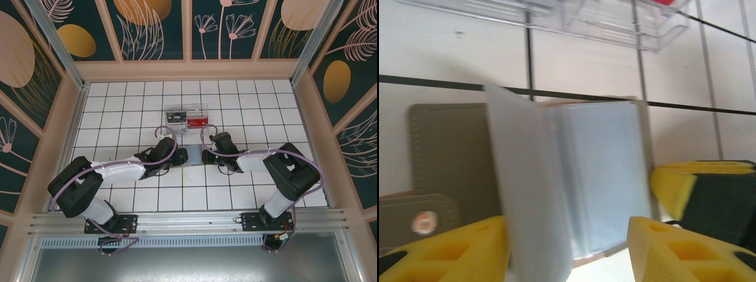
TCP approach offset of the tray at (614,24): 14 centimetres
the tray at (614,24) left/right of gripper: Right
